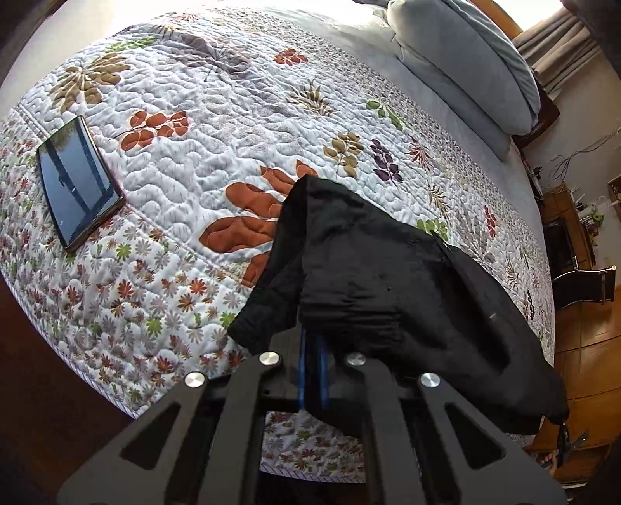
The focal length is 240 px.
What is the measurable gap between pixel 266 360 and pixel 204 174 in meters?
0.203

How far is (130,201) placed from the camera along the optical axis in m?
0.169

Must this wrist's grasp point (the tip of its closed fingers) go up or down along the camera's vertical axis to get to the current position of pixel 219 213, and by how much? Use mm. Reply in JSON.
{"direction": "up", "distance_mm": 75}

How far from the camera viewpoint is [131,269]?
0.519ft

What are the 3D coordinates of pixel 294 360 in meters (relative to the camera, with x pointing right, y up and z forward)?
(-0.006, -0.035, 0.077)

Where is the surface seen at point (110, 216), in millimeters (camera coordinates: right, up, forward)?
(-180, 36, 155)

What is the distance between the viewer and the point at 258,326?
0.541ft

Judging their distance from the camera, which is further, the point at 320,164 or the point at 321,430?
the point at 320,164

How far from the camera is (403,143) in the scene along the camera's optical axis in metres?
0.423

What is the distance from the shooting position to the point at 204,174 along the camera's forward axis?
0.212m

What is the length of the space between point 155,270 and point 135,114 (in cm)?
19.7

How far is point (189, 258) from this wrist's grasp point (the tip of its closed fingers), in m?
0.122

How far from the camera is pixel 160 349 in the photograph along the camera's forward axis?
15.6cm

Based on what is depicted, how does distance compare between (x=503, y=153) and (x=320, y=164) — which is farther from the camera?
(x=503, y=153)

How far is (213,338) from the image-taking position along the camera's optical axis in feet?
0.573

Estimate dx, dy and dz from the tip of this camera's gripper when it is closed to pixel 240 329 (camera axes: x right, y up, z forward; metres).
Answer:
(-0.053, -0.019, 0.036)

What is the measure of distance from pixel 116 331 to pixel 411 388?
0.685ft

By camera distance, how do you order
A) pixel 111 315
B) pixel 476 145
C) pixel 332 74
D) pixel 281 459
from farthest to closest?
pixel 476 145 → pixel 332 74 → pixel 281 459 → pixel 111 315

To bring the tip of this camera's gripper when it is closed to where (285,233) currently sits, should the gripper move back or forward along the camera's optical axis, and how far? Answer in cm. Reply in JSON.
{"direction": "forward", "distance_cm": 7.5}

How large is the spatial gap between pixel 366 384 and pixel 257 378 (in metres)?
0.033

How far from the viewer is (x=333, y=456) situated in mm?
197

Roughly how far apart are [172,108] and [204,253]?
193 mm

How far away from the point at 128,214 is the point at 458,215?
0.559 meters

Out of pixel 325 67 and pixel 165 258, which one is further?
pixel 325 67

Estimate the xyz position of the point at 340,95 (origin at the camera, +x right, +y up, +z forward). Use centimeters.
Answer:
(5.5, 30.9, 38.2)

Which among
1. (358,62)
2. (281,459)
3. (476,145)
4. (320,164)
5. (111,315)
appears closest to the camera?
(111,315)

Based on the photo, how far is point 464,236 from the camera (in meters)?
0.426
